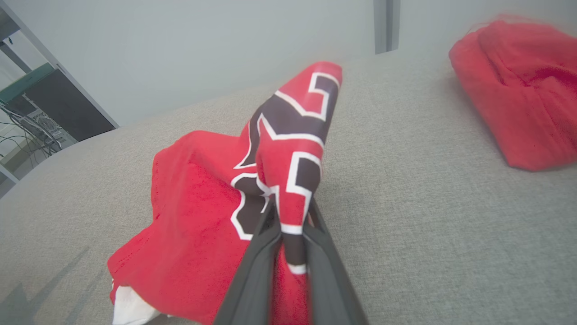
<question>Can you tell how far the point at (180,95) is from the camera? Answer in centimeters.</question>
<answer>76.3</answer>
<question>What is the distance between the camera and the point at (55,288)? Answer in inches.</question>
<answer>9.5</answer>
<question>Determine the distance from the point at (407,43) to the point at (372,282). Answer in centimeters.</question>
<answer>68.8</answer>
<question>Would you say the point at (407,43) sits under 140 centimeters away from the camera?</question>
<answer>Yep.</answer>
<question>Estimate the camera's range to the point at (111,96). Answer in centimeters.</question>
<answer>78.6</answer>
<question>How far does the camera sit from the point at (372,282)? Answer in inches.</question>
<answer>5.6</answer>
